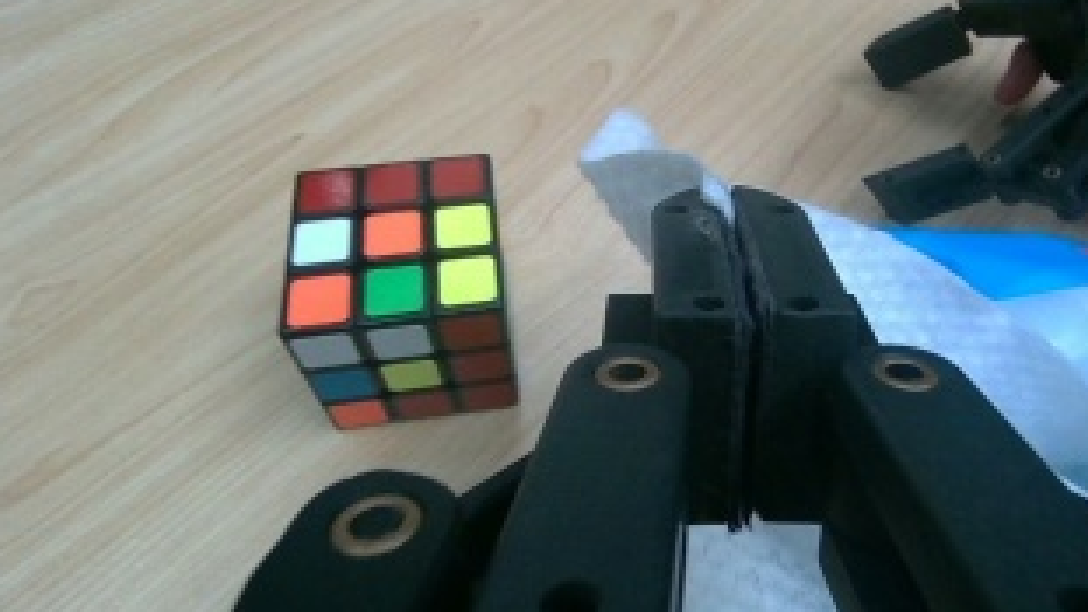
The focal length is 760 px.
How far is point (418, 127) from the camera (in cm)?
30.8
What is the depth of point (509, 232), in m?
0.279
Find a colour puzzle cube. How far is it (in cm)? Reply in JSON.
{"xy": [397, 337], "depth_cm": 19.5}
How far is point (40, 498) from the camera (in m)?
0.212
